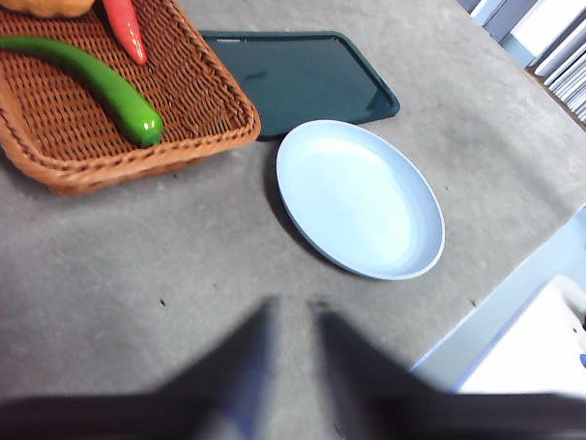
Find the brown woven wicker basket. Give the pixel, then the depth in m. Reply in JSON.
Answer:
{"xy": [206, 95], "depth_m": 0.404}

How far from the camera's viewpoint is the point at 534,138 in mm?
757

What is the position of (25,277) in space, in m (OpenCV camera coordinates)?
(-0.177, 0.038, 0.293)

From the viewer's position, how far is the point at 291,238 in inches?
16.10

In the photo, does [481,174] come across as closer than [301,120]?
No

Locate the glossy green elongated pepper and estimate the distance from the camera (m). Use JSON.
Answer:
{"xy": [85, 75], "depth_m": 0.368}

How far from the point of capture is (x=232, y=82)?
396 mm

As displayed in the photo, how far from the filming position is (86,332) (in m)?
0.290

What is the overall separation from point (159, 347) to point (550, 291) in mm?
461

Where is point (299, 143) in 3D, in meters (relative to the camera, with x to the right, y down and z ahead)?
(0.007, -0.081, 0.466)

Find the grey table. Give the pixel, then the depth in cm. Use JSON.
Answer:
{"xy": [124, 269], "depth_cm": 32.4}

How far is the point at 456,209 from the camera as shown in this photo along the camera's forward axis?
54.9 centimetres

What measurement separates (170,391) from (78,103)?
1.180 ft

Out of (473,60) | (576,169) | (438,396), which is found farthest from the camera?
(473,60)

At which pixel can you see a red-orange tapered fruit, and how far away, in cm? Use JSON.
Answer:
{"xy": [124, 22], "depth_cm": 41.6}

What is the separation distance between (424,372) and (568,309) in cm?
24.9

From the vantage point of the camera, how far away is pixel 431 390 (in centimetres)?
7.8

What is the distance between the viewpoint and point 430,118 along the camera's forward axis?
2.121ft

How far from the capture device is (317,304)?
15.00 inches

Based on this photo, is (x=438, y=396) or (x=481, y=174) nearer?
(x=438, y=396)

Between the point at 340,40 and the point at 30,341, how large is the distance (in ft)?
1.823
